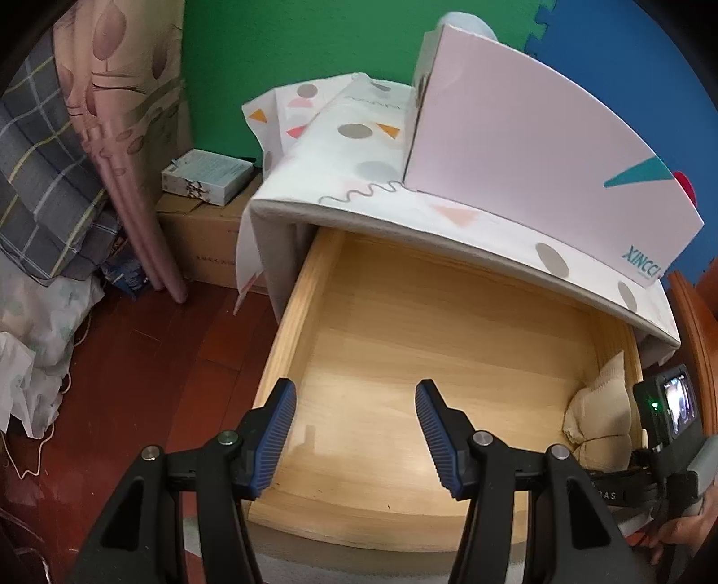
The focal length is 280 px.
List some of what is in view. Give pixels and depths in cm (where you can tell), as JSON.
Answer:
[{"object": "dark floor", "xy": [148, 360], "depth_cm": 50.6}, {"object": "wooden drawer", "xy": [287, 324], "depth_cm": 18.1}, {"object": "pink box", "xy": [539, 166], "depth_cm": 12.7}, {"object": "patterned cloth", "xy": [359, 180], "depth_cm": 16.7}, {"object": "underwear", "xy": [601, 413]}]

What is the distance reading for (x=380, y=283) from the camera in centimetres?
29.5

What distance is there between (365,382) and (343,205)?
0.507 feet

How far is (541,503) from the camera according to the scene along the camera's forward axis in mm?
52

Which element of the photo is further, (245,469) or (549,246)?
(549,246)

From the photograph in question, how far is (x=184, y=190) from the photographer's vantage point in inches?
17.77

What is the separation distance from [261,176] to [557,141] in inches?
22.35

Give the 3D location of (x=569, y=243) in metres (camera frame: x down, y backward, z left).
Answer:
(-0.052, -0.165, -0.169)

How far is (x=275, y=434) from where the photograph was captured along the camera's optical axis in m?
0.085

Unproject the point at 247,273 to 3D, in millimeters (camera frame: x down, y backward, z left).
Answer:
(-34, -248, 103)

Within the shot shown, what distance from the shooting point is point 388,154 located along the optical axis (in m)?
0.190

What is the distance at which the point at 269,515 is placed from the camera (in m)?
0.117

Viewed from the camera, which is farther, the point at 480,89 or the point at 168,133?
the point at 168,133

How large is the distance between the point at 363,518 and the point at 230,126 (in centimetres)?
67.1

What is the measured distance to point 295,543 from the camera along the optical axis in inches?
4.31

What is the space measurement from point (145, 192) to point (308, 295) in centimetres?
36.8

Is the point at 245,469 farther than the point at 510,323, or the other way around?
the point at 510,323

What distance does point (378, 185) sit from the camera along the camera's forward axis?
0.544ft
